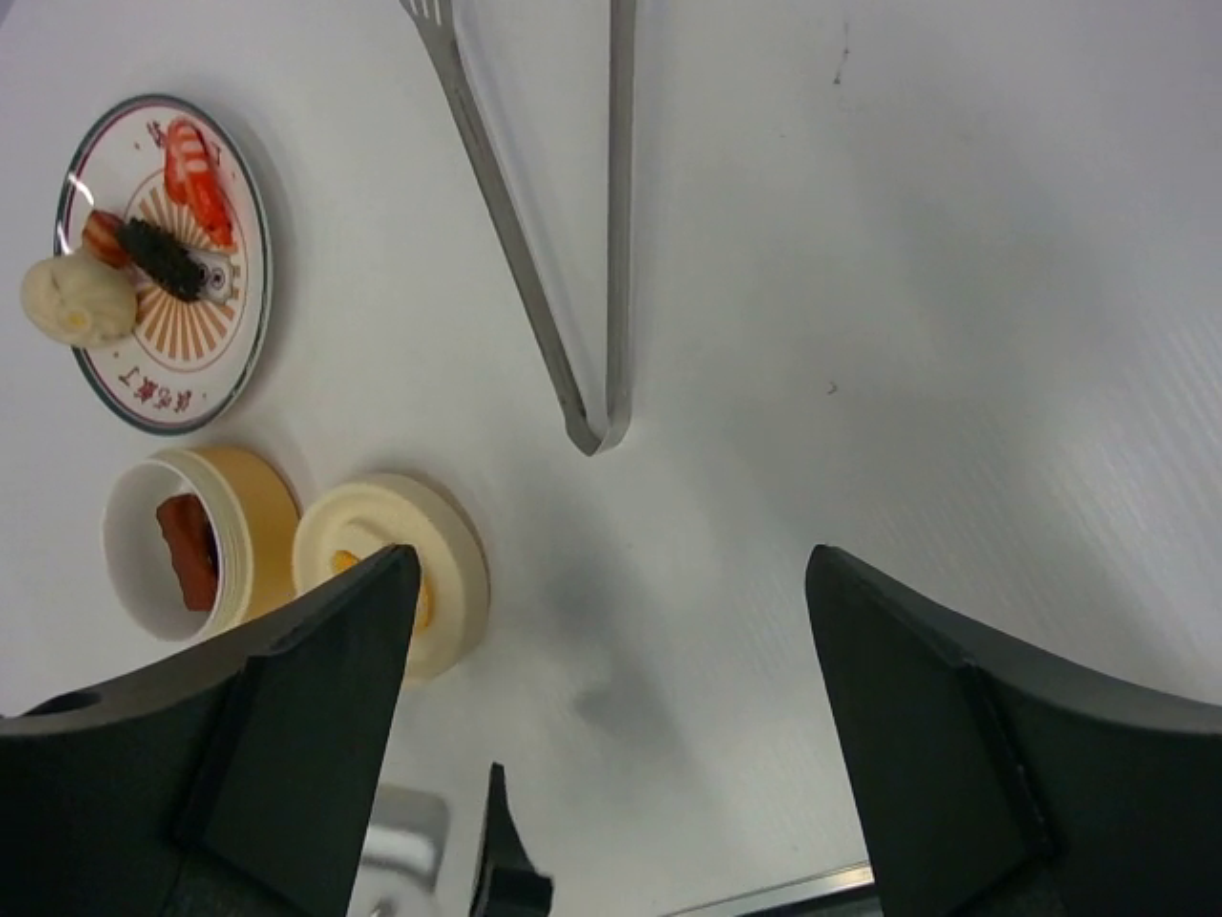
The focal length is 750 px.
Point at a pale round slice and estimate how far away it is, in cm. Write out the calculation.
Position in the image: (77, 298)
Edges: (56, 341), (102, 262)
Span in the image = √((102 − 56)² + (341 − 262)²) = 91 px
Physical span ≈ 5.6 cm
Depth = focal length × physical span / span in the image = 750 × 5.6 / 91 = 46.2 cm
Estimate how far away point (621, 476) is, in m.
0.35
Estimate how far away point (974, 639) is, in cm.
9.5
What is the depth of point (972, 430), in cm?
28.5
